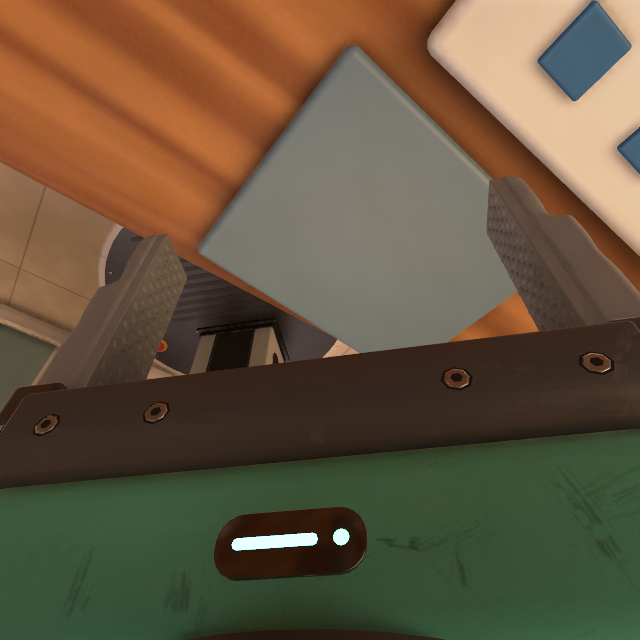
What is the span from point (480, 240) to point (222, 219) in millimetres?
137

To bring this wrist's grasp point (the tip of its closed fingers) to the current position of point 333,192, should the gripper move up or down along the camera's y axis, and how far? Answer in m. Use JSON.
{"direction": "up", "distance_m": 0.032}

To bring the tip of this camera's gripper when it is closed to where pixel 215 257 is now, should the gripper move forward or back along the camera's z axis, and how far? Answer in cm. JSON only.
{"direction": "forward", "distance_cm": 9.0}

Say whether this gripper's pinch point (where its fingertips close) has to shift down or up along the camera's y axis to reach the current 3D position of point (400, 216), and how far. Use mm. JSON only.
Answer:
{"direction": "up", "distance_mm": 22}

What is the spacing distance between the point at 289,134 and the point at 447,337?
15.7 cm

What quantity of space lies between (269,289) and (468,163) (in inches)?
4.92

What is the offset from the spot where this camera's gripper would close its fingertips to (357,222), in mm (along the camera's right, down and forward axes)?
(17, -20, 75)

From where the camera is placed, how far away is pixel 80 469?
7.2 centimetres

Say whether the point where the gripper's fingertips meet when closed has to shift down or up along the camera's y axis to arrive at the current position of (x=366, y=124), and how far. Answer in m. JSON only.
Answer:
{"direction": "up", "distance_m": 0.057}

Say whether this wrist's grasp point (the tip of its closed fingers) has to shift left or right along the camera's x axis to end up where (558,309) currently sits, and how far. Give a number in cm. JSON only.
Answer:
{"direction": "right", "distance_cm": 5.3}

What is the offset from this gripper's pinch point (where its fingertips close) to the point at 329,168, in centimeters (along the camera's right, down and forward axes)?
(0.2, -4.2, 5.7)

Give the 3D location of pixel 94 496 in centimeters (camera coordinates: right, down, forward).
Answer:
(-3.3, 2.6, 6.7)

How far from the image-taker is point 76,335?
12.3cm

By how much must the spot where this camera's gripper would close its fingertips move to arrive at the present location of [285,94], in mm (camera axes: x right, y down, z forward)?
(-18, -70, 43)

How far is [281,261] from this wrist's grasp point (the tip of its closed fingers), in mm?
95

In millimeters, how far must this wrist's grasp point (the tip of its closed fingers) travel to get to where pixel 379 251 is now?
92

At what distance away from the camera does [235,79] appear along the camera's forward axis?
20.2 cm

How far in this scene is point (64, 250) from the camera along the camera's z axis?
1266mm

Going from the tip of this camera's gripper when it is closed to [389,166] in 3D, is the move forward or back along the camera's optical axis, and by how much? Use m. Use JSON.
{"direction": "forward", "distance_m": 0.056}

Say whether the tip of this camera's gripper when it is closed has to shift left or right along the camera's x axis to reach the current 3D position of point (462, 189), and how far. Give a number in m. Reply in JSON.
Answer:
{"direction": "right", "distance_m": 0.068}
